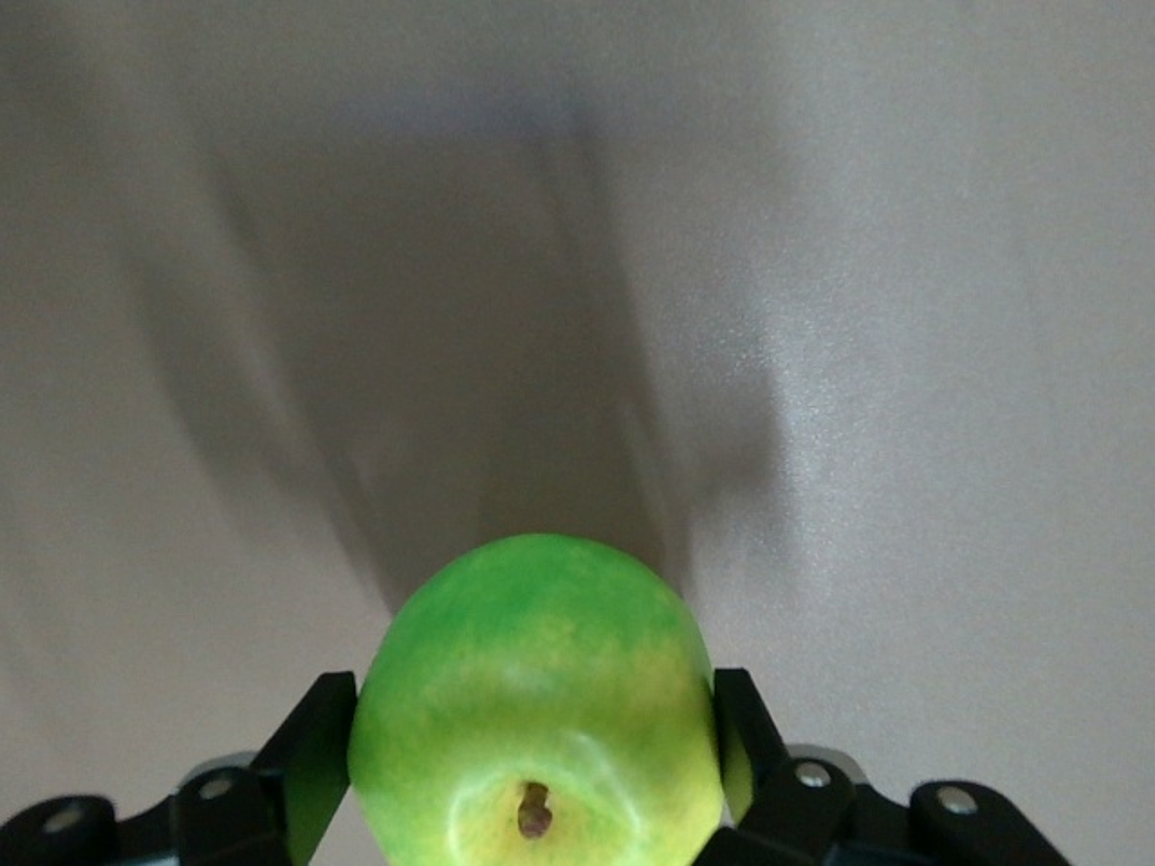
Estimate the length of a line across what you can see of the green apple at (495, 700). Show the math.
True size ≈ 6.7 cm
Opposite edges: (360, 700), (710, 700)
Size in the image = 710 - 360 = 350 px
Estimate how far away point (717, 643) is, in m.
0.18
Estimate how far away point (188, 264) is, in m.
0.17
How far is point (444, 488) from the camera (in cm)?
17.6
